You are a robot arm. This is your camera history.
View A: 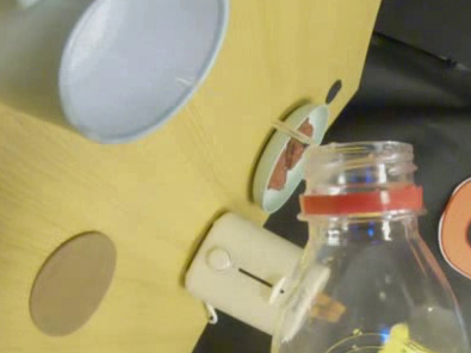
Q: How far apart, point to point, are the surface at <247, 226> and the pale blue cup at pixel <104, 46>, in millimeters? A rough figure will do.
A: 412 millimeters
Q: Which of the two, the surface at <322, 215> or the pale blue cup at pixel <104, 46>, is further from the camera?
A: the pale blue cup at pixel <104, 46>
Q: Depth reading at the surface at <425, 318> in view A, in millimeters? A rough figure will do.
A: 80 millimeters
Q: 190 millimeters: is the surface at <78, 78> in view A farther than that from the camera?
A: no
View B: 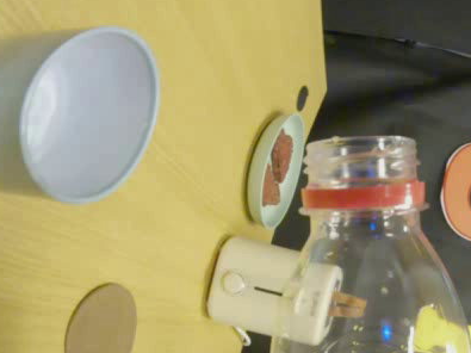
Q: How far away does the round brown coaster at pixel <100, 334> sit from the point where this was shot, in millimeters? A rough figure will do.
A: 352 millimeters
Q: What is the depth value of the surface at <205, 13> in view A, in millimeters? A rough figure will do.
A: 168 millimeters
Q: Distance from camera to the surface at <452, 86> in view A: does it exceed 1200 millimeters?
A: no
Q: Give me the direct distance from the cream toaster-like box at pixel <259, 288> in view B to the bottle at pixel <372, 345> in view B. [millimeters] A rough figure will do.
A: 426 millimeters
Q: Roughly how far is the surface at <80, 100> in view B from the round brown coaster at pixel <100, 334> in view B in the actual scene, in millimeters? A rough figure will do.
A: 288 millimeters
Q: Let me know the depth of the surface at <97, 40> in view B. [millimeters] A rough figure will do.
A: 161 millimeters
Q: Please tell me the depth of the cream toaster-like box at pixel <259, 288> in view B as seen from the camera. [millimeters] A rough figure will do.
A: 491 millimeters
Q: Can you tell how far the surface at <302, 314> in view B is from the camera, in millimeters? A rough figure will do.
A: 93 millimeters
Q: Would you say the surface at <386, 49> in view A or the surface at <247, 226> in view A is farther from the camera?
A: the surface at <386, 49> in view A
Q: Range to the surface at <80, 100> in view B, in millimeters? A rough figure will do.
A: 165 millimeters
